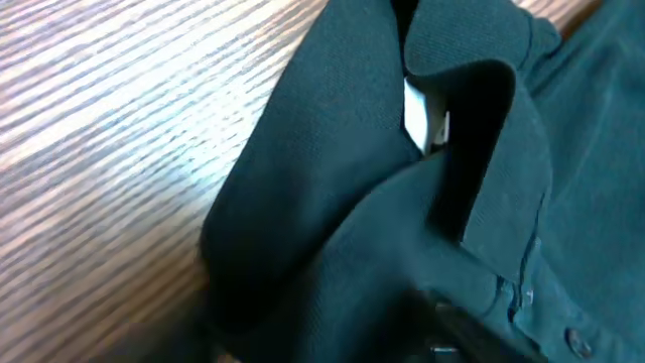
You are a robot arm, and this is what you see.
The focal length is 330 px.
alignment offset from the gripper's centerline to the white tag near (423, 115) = 3.8 centimetres to the right / 4.1 centimetres up
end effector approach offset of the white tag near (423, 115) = 4.9 centimetres
